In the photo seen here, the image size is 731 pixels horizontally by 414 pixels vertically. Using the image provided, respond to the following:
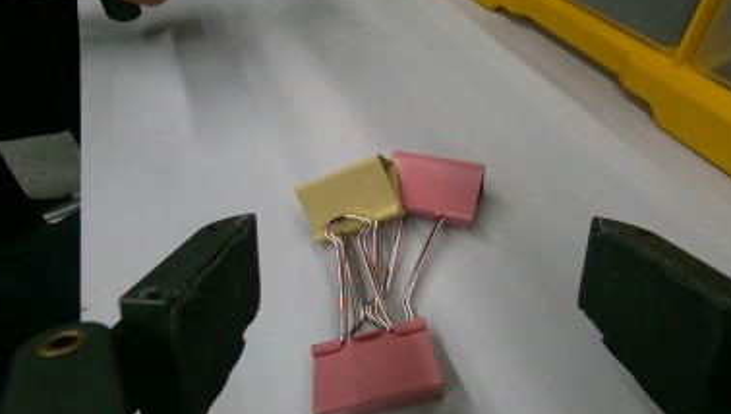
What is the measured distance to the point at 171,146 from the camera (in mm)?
257

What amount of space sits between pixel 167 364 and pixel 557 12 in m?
0.255

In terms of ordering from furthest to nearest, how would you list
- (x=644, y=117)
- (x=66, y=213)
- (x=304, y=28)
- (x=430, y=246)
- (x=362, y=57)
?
(x=66, y=213) → (x=304, y=28) → (x=362, y=57) → (x=644, y=117) → (x=430, y=246)

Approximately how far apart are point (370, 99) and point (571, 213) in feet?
0.425

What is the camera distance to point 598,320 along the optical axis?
0.091m

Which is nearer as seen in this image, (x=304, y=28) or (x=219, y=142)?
(x=219, y=142)

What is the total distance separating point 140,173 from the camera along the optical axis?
0.809 ft

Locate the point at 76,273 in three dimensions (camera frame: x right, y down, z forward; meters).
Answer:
(-0.207, 0.048, 0.306)

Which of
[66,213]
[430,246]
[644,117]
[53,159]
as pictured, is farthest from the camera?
[53,159]

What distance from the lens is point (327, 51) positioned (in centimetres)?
28.9

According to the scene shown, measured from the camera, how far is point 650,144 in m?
0.192

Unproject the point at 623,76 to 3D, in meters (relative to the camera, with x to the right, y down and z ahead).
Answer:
(0.129, -0.065, 0.205)

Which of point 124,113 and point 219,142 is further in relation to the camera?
point 124,113

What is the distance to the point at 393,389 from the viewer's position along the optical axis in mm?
133

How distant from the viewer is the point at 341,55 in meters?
0.284

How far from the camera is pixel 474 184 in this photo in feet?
0.576

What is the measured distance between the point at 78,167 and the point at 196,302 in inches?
57.48

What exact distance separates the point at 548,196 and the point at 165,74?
0.902ft

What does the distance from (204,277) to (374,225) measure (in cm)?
11.0

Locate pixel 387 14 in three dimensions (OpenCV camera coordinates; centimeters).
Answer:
(1.6, -14.0, 30.4)

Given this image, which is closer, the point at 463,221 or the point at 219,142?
the point at 463,221

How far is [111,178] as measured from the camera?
24.8 centimetres
